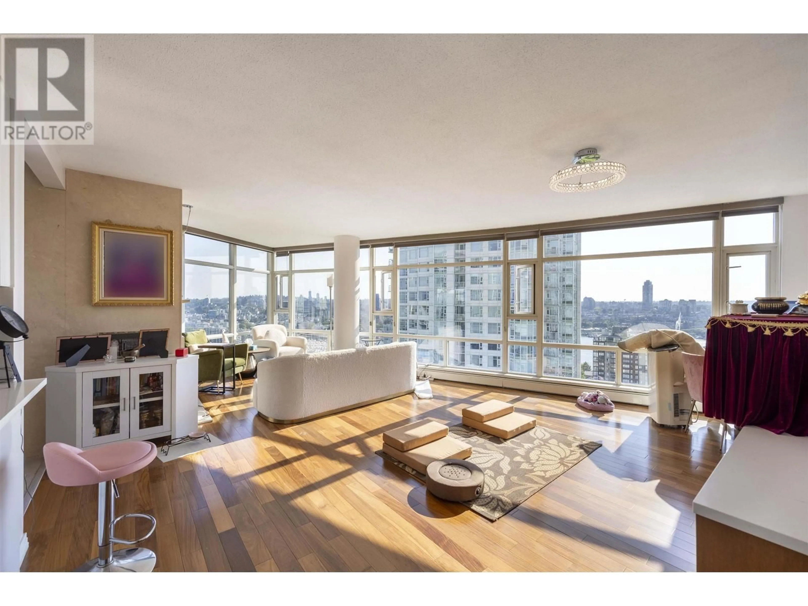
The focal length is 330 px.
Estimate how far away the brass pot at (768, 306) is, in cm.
204.3
